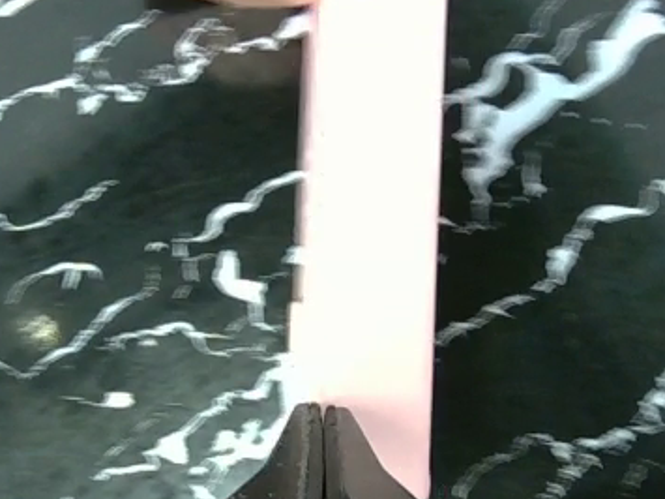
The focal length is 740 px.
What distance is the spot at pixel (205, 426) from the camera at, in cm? Approx. 20.0 cm.
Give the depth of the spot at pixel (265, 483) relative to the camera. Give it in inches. Approx. 3.9 in.
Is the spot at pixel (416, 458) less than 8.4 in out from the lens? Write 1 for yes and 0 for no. 1
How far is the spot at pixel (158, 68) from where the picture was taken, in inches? Approx. 8.3 in.
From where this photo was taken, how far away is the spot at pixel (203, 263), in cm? Approx. 20.4 cm.
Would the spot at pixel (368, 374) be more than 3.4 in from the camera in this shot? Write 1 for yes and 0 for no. 1
